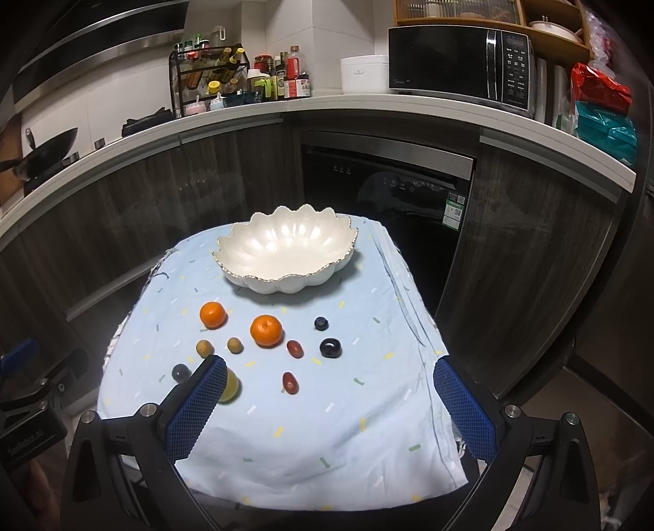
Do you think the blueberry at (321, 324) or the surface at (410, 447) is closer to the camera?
surface at (410, 447)
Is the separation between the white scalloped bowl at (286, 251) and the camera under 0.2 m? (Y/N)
N
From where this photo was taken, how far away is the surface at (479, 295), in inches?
21.7
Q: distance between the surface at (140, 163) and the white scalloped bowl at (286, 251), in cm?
50.5
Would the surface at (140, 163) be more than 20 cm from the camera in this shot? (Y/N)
Y
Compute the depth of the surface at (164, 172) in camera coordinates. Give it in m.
0.560
